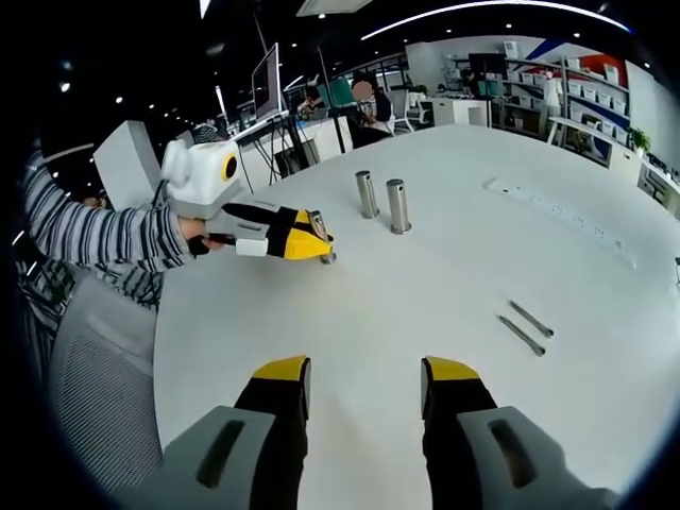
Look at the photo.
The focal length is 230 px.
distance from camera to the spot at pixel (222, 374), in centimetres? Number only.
17
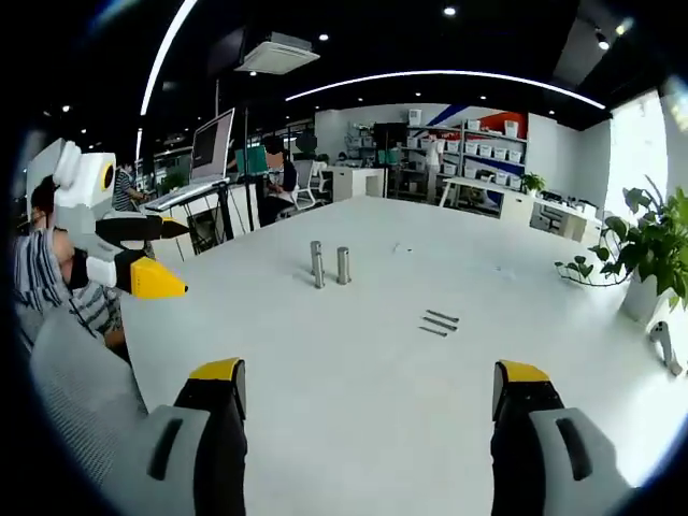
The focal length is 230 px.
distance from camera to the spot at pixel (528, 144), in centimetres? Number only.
322
